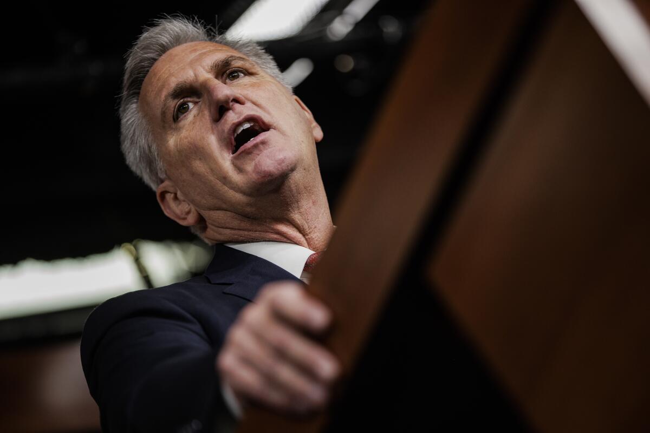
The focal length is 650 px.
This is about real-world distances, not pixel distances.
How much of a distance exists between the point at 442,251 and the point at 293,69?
3449 millimetres

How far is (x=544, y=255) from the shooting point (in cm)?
44

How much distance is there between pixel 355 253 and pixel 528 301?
0.43 ft

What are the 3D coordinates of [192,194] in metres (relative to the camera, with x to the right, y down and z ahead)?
(-0.32, -0.05, 1.56)

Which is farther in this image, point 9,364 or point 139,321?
point 9,364

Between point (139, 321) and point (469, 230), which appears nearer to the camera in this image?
point (469, 230)

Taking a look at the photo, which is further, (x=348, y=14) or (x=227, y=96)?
(x=348, y=14)

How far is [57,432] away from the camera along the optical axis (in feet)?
13.7

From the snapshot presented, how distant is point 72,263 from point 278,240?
3.53 m

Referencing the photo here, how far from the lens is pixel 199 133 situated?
1509 mm

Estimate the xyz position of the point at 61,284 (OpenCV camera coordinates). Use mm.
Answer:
(-1954, 504, 4828)

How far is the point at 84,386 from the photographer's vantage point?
14.5 feet

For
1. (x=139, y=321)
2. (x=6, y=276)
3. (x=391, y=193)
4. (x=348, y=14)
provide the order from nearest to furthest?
(x=391, y=193)
(x=139, y=321)
(x=348, y=14)
(x=6, y=276)

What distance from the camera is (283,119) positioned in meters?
1.55

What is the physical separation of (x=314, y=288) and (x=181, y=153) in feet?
3.61

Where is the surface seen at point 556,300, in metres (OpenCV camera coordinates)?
(0.15, 0.06, 0.43)

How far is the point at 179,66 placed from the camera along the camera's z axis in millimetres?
1657

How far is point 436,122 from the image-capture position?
47 centimetres

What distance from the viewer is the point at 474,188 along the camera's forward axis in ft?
1.52

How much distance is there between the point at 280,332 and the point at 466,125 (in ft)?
0.70

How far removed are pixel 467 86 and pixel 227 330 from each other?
72 cm

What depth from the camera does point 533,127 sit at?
0.45m

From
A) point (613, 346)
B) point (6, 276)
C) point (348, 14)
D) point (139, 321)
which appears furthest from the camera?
point (6, 276)
